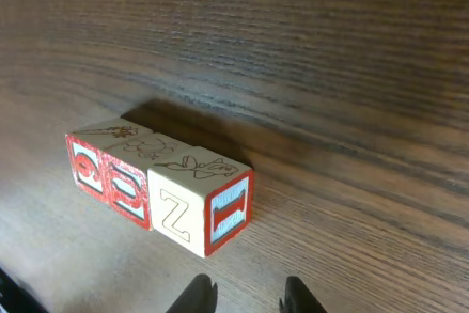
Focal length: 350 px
> What's the pale block at (200, 182)'s width?
A: 2.6 cm B: 4.1 cm C: 1.7 cm D: 1.1 cm
B
